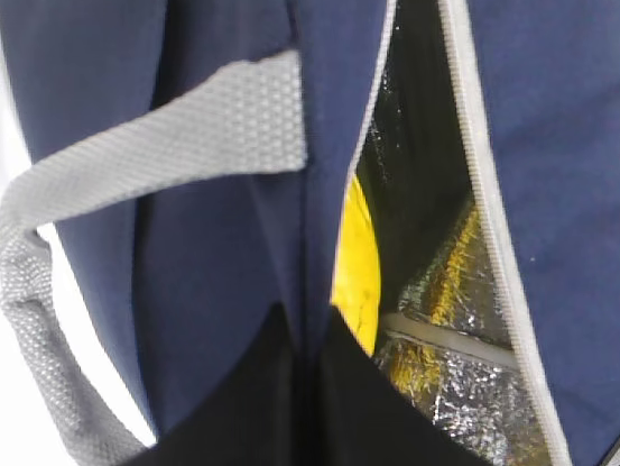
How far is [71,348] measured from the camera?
0.971 ft

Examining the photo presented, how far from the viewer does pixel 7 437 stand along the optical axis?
0.293m

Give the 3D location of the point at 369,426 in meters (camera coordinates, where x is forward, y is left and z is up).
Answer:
(0.074, -0.008, -0.025)

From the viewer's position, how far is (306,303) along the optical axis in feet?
0.366

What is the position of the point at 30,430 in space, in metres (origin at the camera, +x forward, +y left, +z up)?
(0.297, 0.150, -0.106)

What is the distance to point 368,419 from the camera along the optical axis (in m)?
0.075

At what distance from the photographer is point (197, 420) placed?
7.3cm

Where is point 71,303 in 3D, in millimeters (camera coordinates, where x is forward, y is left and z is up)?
(292, 127, -37)

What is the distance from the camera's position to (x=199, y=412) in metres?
0.075

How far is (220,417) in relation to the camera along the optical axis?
0.074m

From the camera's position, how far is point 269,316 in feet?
0.362

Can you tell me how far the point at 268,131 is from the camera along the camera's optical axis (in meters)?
0.105

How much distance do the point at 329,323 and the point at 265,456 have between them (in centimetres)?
4.5
